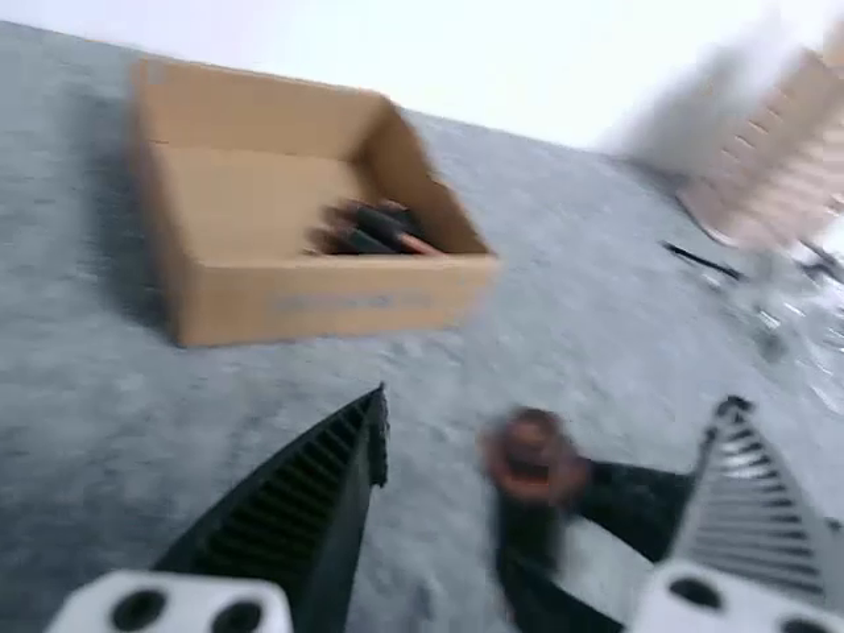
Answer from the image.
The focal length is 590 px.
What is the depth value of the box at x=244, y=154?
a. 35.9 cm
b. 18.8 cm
a
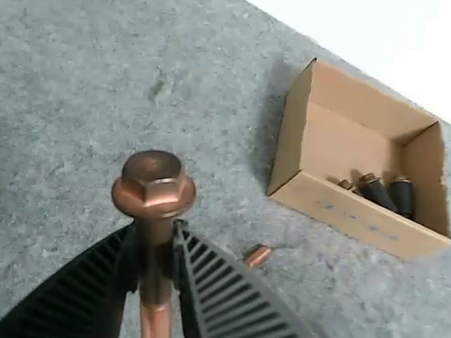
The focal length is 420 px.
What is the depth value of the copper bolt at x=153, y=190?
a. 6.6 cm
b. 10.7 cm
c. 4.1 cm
b
